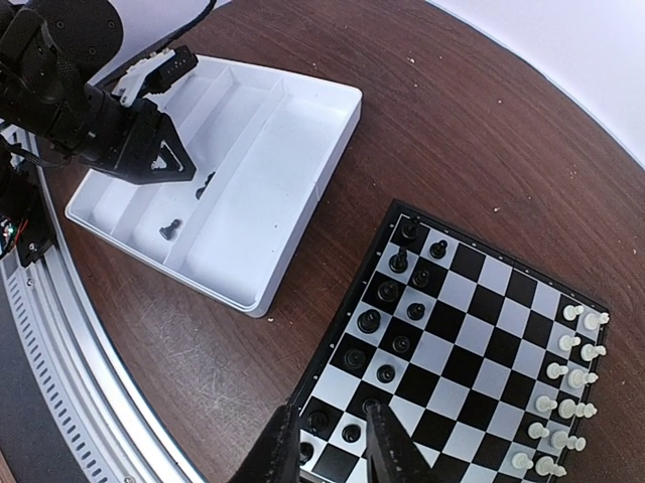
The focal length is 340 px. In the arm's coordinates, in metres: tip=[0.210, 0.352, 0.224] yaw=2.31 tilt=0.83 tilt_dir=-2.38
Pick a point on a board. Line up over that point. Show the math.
Board: pixel (469, 376)
Going straight down, the gripper lands at: (338, 395)
Error right in the image: about 0.117 m
Error up in the image: about 0.008 m
Image right, in the arm's axes = (cos(yaw), sin(yaw)) = (cos(2.31), sin(2.31)) = (-0.674, 0.739)
Image up, in the arm's axes = (-sin(yaw), cos(yaw)) = (-0.739, -0.674)
Move = error right * image right + error up * image up = 0.117 * (-0.674, 0.739) + 0.008 * (-0.739, -0.674) = (-0.085, 0.081) m
Goal = tip + move = (0.210, 0.352) + (-0.085, 0.081) = (0.125, 0.433) m
Length of the move = sqrt((-0.085)^2 + 0.081^2) = 0.117 m
Lined up to begin with (within 0.02 m)? 0.117 >= 0.02, so no
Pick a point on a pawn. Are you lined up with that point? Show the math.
Pawn: pixel (569, 312)
Going straight down, the gripper lands at: (338, 395)
Error right in the image: about 0.239 m
Error up in the image: about 0.056 m
Image right, in the arm's axes = (cos(yaw), sin(yaw)) = (cos(2.31), sin(2.31)) = (-0.674, 0.739)
Image up, in the arm's axes = (-sin(yaw), cos(yaw)) = (-0.739, -0.674)
Move = error right * image right + error up * image up = 0.239 * (-0.674, 0.739) + 0.056 * (-0.739, -0.674) = (-0.202, 0.139) m
Goal = tip + move = (0.210, 0.352) + (-0.202, 0.139) = (0.008, 0.491) m
Length of the move = sqrt((-0.202)^2 + 0.139^2) = 0.245 m
Lined up (within 0.02 m)? 0.245 >= 0.02, so no
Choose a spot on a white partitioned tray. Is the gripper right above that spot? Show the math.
White partitioned tray: pixel (272, 130)
Going straight down, the gripper lands at: (338, 395)
Error right in the image: about -0.072 m
Error up in the image: about 0.289 m
Image right, in the arm's axes = (cos(yaw), sin(yaw)) = (cos(2.31), sin(2.31)) = (-0.674, 0.739)
Image up, in the arm's axes = (-sin(yaw), cos(yaw)) = (-0.739, -0.674)
Move = error right * image right + error up * image up = -0.072 * (-0.674, 0.739) + 0.289 * (-0.739, -0.674) = (-0.165, -0.248) m
Goal = tip + move = (0.210, 0.352) + (-0.165, -0.248) = (0.045, 0.104) m
Length of the move = sqrt((-0.165)^2 + (-0.248)^2) = 0.298 m
Lined up (within 0.02 m)? 0.298 >= 0.02, so no
